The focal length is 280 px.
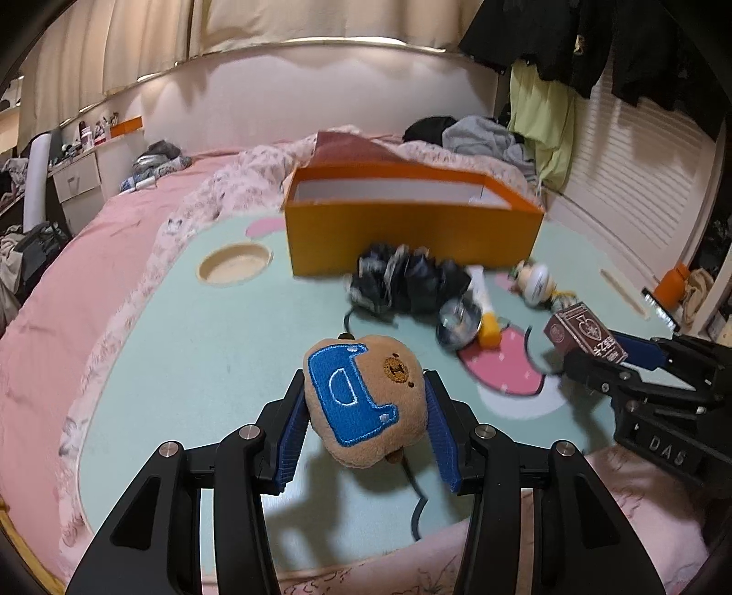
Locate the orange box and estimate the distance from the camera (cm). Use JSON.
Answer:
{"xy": [412, 237], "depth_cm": 22.3}

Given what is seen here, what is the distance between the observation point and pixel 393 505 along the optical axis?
4.20 inches

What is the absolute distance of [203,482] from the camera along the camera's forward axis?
0.197 feet

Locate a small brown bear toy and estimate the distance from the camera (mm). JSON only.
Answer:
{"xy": [362, 403], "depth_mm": 95}

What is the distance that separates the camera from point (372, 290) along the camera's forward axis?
0.187 meters

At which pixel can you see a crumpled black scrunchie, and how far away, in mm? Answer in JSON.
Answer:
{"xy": [403, 283], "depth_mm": 189}

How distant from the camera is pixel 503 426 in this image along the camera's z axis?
13.7cm

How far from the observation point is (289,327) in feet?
0.630

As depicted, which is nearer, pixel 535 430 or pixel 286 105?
pixel 535 430

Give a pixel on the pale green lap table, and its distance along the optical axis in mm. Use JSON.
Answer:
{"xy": [183, 366], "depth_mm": 159}

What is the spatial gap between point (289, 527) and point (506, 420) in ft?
0.423

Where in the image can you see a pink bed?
(69, 297)

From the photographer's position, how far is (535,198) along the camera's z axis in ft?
2.754

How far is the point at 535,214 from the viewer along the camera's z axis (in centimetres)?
21.8

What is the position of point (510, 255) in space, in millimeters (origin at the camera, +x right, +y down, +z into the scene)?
(144, -52, 248)

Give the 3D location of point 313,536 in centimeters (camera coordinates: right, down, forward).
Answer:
(-2.2, 10.2, 9.3)

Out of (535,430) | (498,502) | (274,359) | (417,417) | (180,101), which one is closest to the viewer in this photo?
(498,502)

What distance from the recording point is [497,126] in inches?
36.19

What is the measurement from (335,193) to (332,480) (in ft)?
0.936

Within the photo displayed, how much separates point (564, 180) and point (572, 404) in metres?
0.996

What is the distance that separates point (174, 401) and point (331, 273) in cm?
16.0

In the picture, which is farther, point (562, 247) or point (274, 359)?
point (562, 247)
